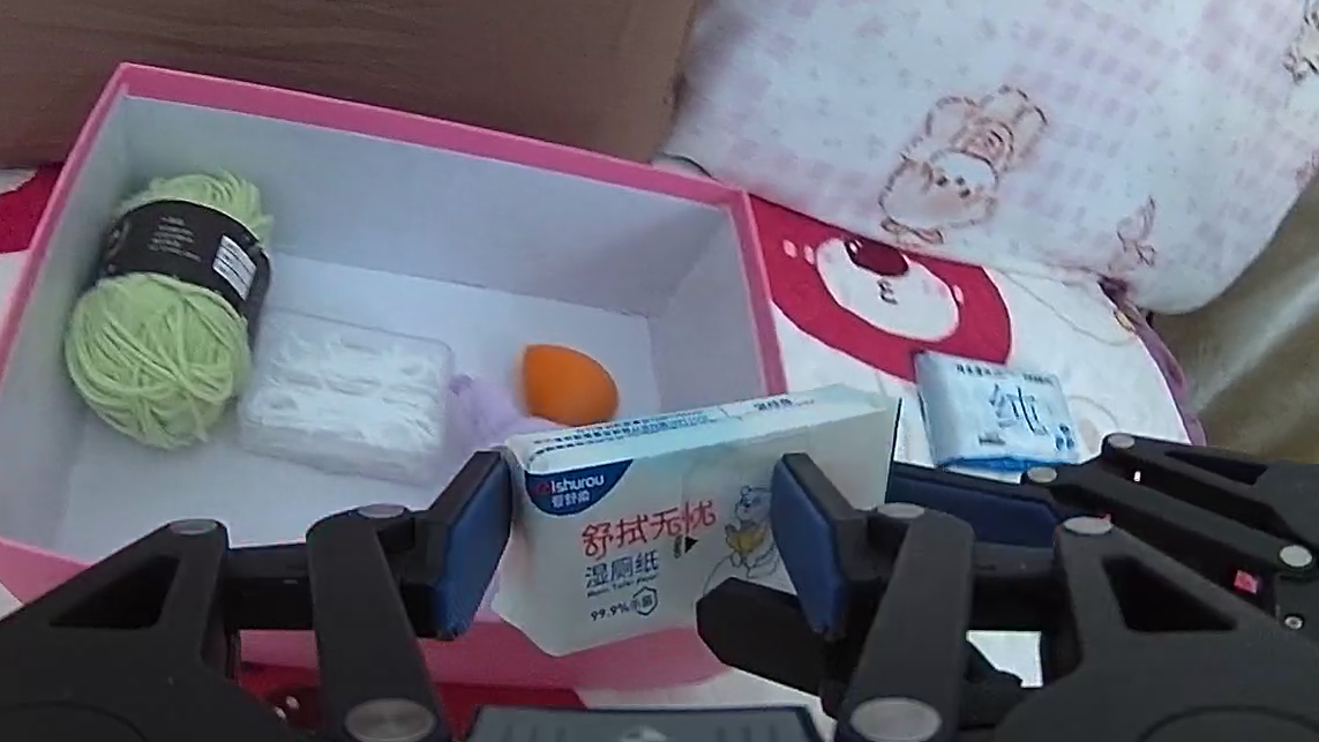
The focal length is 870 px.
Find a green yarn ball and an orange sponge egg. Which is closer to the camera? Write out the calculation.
Green yarn ball: pixel (169, 310), depth ~ 28.6 cm
Orange sponge egg: pixel (569, 382), depth ~ 38.7 cm
Compare the depths: 28.6 < 38.7
Answer: green yarn ball
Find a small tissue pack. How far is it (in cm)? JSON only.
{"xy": [999, 420], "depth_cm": 49.4}
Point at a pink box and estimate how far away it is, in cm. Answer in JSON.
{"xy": [19, 299], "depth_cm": 23.2}
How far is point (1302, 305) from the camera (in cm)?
74.6
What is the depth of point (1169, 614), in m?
0.072
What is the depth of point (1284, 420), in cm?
77.4
